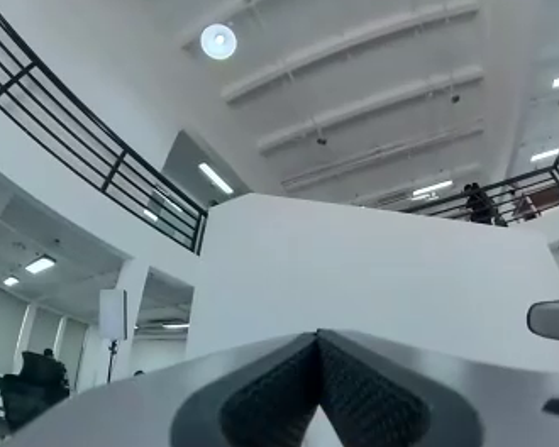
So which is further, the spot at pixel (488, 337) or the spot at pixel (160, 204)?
spot at pixel (160, 204)
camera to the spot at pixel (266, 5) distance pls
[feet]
11.7
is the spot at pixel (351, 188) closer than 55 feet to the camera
yes
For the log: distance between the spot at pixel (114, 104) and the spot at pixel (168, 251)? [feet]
7.3
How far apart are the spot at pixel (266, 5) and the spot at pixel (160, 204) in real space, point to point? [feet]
12.2
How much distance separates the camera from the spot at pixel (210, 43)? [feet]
11.1
